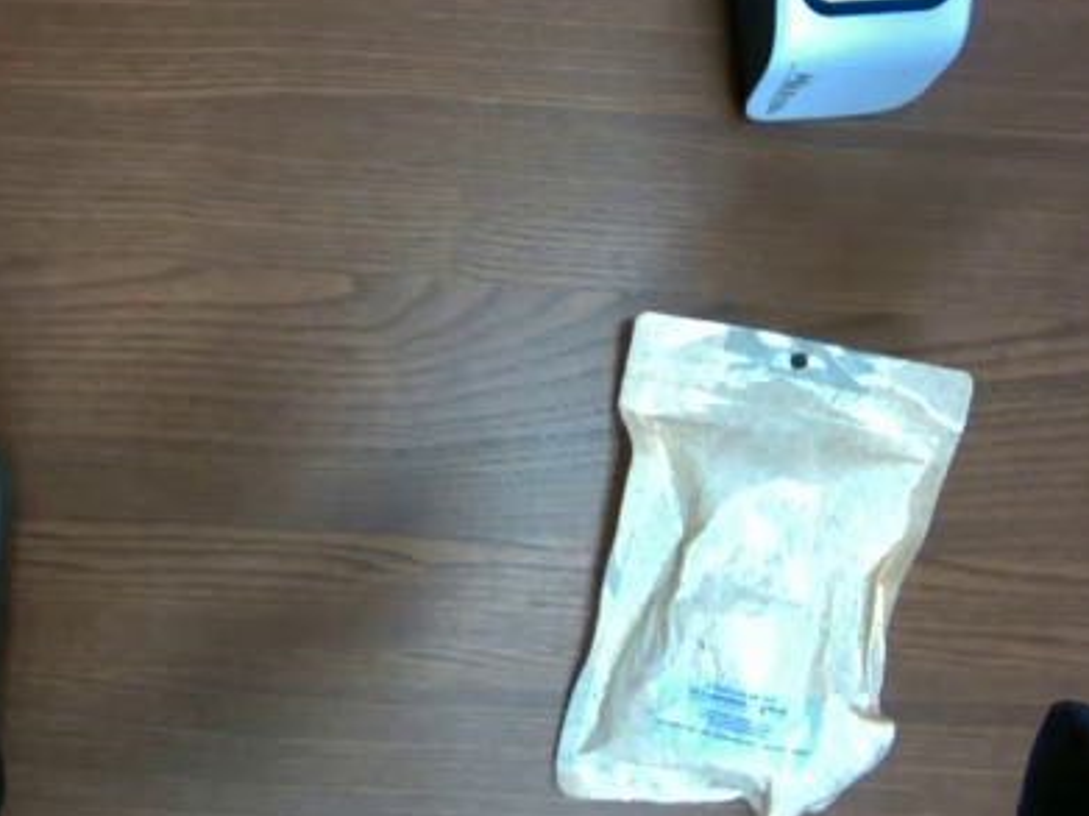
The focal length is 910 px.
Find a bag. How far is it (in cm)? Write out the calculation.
Location: (795, 433)
Edge pixels: (725, 797), (805, 339)
Size in pixels = sqrt((805 - 725)^2 + (797 - 339)^2) = 465 px
Physical size: about 21.7 cm
Distance = focal length * physical size / size in pixels = 910 * 21.7 / 465 = 42.5 cm
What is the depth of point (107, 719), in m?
0.42
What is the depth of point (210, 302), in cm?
43.0
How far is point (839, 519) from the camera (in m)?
0.42
